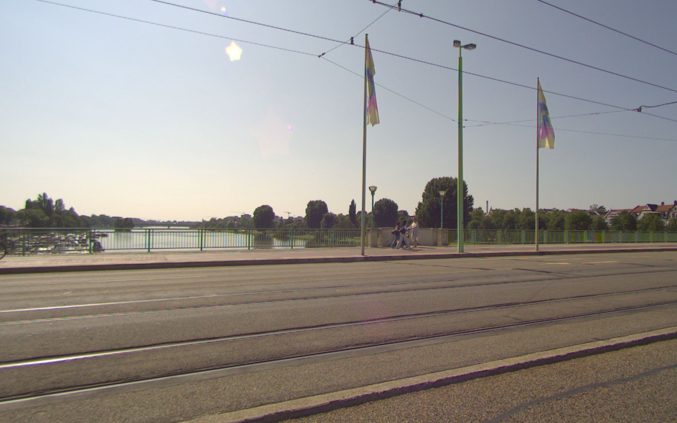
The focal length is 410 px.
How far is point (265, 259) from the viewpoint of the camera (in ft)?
54.0

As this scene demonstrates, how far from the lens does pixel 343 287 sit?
8510 millimetres

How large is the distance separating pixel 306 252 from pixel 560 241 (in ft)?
70.6

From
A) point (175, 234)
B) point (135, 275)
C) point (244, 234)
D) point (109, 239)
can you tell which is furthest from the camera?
point (244, 234)

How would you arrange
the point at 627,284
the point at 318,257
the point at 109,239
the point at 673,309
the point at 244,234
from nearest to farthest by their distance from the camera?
the point at 673,309 < the point at 627,284 < the point at 318,257 < the point at 109,239 < the point at 244,234

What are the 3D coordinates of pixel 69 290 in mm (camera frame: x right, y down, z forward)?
(-5141, 1456, 7873)

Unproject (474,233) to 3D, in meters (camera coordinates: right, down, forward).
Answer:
(9.44, 1.48, 28.72)

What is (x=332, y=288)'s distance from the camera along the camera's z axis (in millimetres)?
8369

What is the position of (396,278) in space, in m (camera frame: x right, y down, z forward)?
(1.40, 1.56, 10.02)

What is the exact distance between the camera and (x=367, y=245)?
22.7 metres

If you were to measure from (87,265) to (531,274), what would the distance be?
1369 cm

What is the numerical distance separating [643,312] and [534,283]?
2.75 m

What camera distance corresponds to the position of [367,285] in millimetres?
8790

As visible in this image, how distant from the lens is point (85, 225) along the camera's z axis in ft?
59.6

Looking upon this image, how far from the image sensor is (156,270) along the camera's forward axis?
12512 mm

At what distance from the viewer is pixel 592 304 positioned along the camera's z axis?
7.02 metres

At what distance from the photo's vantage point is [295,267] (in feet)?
45.5

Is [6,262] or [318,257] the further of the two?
[318,257]

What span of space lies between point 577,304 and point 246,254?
39.7 feet

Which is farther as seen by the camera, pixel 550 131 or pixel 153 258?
pixel 550 131

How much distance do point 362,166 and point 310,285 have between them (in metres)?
11.2

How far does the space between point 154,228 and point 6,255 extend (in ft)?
19.0

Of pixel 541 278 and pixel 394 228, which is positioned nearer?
pixel 541 278
